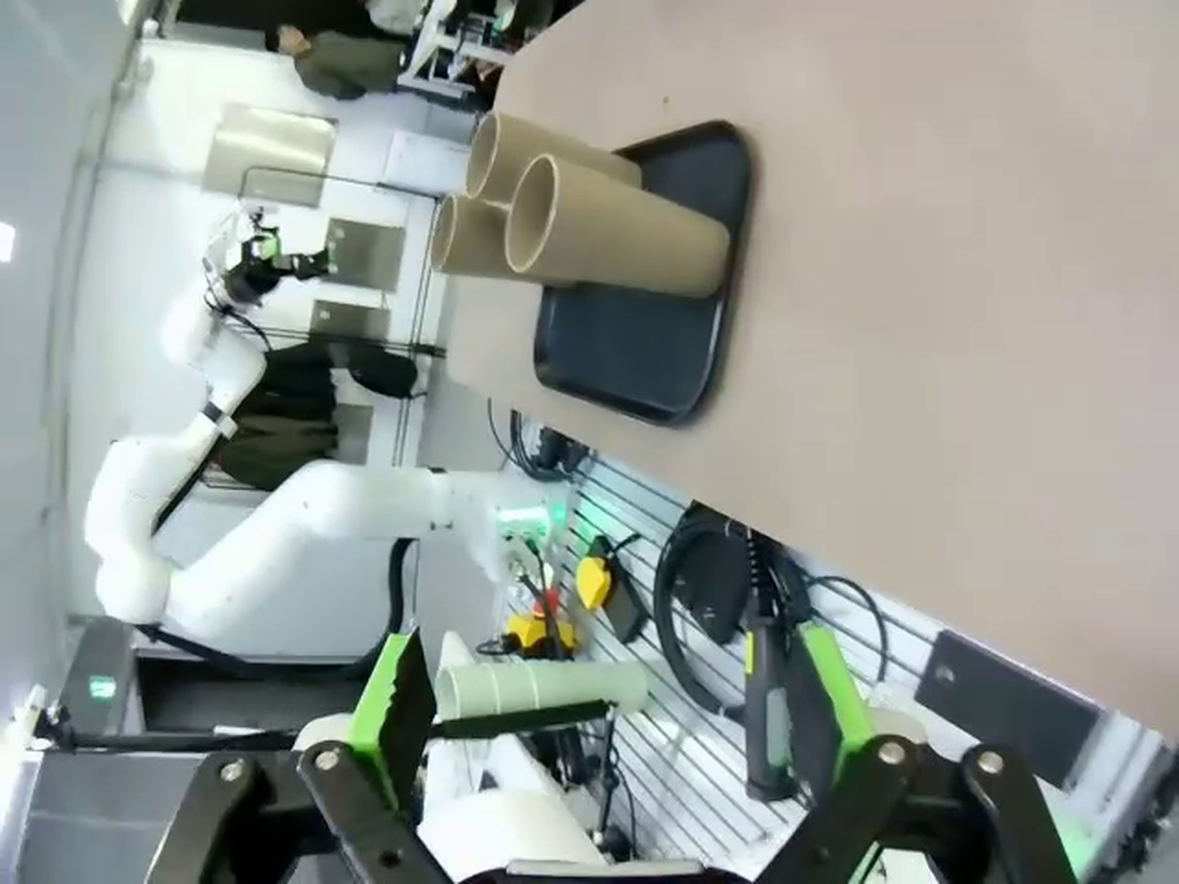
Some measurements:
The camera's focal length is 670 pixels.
1. I need to know which is nearer the camera, the cup at <579, 225> or the tray at <632, 350>.
the cup
2. How far does the cup at <579, 225> extend at its longest, in cm?
16.9 cm
